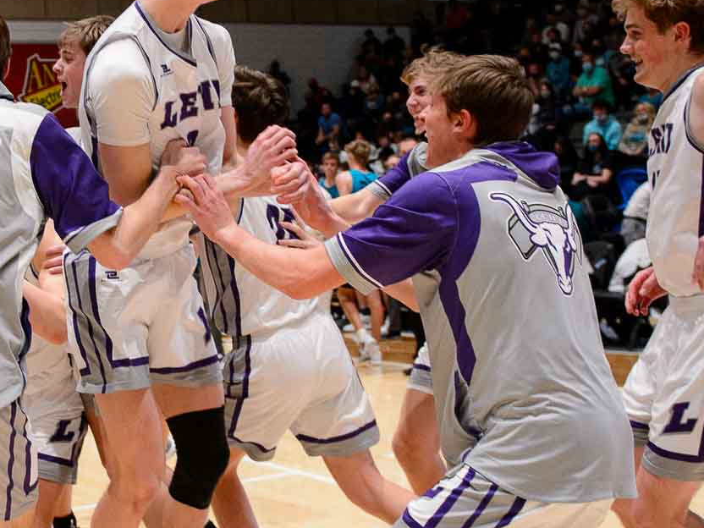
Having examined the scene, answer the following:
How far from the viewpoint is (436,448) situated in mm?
4639

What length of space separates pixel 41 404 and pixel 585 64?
524 inches

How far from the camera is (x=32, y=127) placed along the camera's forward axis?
3084mm

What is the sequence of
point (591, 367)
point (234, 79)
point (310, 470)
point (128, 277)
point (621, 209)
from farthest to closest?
point (621, 209)
point (310, 470)
point (234, 79)
point (128, 277)
point (591, 367)

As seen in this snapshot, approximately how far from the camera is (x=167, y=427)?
429cm

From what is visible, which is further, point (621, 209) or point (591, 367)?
point (621, 209)

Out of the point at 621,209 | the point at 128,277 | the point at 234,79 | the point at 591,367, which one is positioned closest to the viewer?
the point at 591,367

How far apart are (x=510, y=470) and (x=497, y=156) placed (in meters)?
0.73

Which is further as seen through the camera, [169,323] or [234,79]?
[234,79]

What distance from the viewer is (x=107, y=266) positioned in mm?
3250

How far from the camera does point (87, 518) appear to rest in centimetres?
633

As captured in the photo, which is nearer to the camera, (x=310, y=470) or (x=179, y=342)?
(x=179, y=342)

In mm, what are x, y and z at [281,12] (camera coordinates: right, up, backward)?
(-1308, 4603, -23096)

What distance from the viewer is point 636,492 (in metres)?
3.18

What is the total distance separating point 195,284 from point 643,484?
1.43 metres

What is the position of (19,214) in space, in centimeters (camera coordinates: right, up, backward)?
(-82, 12, -303)

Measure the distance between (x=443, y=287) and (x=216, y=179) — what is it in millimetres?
733

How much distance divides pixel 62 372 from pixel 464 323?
207 centimetres

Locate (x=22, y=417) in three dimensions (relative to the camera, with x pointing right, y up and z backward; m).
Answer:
(-0.82, -0.38, -3.03)

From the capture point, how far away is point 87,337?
12.1 feet

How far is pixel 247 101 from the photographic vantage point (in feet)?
14.8

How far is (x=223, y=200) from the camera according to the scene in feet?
10.6

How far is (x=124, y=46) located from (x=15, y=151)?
0.61 meters
